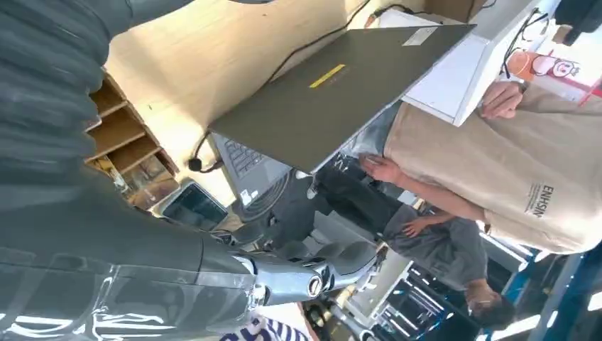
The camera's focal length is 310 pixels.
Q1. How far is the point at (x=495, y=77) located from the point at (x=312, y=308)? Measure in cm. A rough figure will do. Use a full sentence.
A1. The actual distance between the point at (x=495, y=77) and the point at (x=312, y=308) is close to 181 cm.

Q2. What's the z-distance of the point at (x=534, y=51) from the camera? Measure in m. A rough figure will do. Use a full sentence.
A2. Along the camera's viewing axis, the point at (x=534, y=51) is 0.74 m out.

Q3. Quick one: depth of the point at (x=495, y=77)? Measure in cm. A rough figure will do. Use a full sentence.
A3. The camera sees the point at (x=495, y=77) at a depth of 75 cm.

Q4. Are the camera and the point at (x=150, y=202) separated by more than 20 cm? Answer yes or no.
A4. yes

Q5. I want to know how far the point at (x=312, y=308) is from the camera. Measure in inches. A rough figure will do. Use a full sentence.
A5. The point at (x=312, y=308) has a depth from the camera of 82 in.

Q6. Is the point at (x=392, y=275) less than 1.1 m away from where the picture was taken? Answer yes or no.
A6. no

